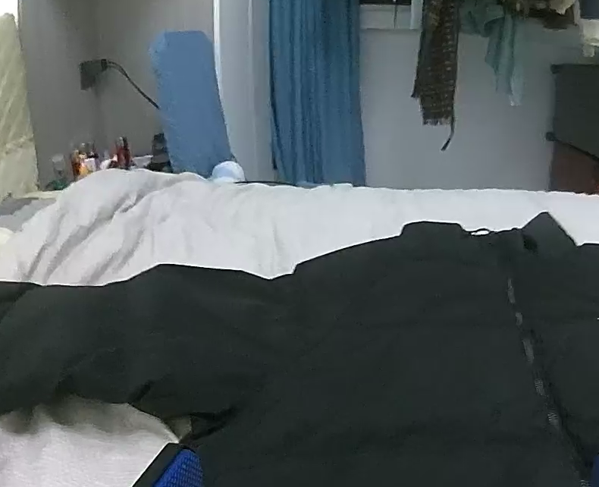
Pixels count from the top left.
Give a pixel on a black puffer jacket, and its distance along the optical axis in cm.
x=445, y=378, 34 cm
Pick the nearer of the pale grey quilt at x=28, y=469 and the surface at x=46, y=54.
The pale grey quilt at x=28, y=469.
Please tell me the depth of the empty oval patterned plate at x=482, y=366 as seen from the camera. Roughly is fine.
No empty oval patterned plate visible.
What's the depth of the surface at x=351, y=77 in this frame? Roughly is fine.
202 cm.
